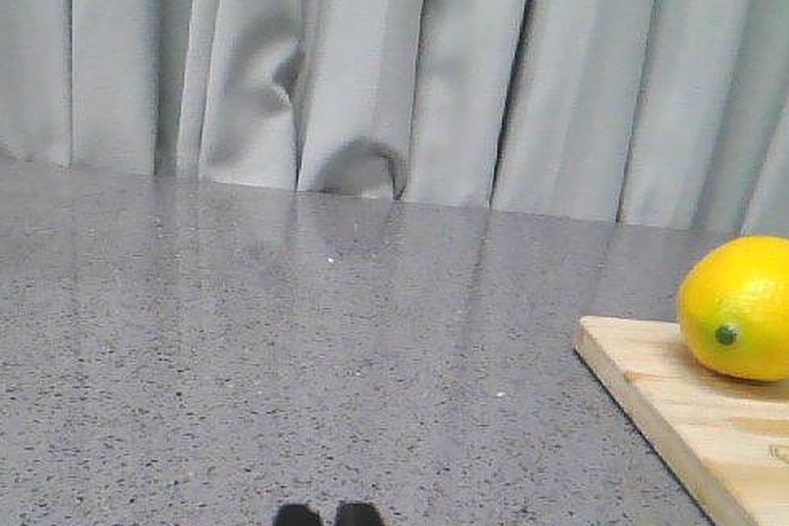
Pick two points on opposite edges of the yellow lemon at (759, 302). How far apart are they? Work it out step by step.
Physical size ~ 6.5 cm
Endpoints: (759, 236), (759, 380)
Size in pixels = 380 - 236 = 144 px
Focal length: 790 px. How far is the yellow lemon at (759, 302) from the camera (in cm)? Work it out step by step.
Distance from the camera = focal length * physical size / size in pixels = 790 * 6.5 / 144 = 35.7 cm
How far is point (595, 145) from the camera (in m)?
0.706
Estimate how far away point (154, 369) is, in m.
0.350
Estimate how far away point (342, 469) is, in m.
0.289
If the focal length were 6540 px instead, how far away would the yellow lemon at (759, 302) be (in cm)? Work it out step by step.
Distance from the camera = focal length * physical size / size in pixels = 6540 * 6.5 / 144 = 295.2 cm
